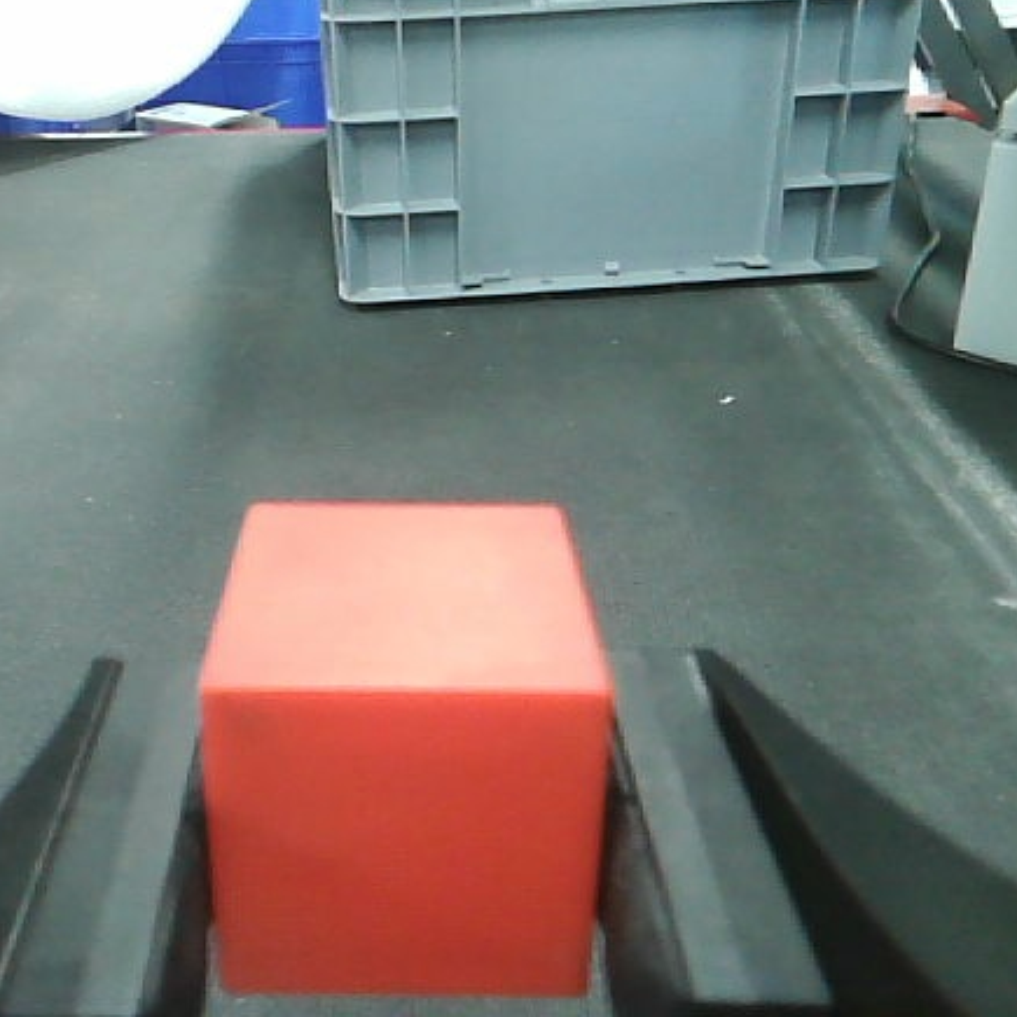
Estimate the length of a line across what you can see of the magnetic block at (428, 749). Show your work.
True size ≈ 3.2 cm
Edges: (204, 749), (609, 749)
Size in pixels = 609 − 204 = 405 px
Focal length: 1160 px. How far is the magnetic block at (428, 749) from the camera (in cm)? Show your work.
Distance = focal length × true size ÷ size in pixels = 1160 × 3.2 ÷ 405 = 9.2 cm
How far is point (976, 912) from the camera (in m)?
0.075
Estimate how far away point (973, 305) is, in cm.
69.9
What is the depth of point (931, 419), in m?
0.650
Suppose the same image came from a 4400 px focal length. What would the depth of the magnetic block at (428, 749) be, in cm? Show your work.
Distance = focal length × true size ÷ size in pixels = 4400 × 3.2 ÷ 405 = 34.8 cm
